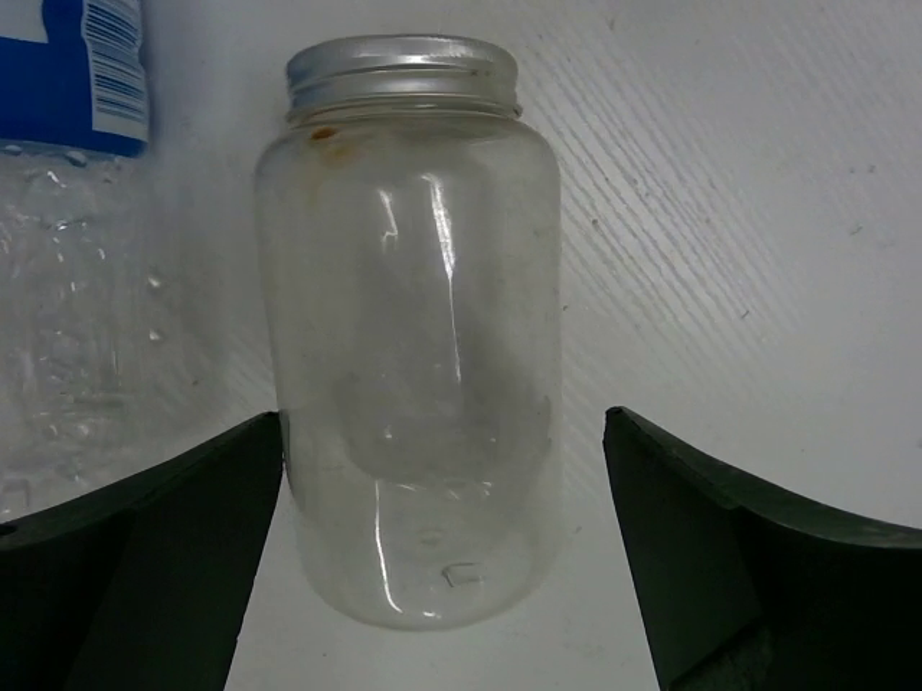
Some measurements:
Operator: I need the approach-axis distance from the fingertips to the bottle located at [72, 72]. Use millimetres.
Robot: The bottle located at [72, 72]: 39 millimetres.
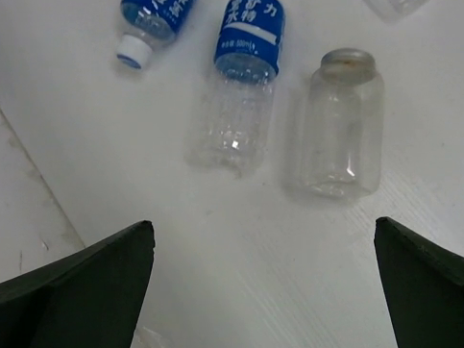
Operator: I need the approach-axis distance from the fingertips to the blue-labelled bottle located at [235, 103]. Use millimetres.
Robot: The blue-labelled bottle located at [235, 103]: 233 millimetres.
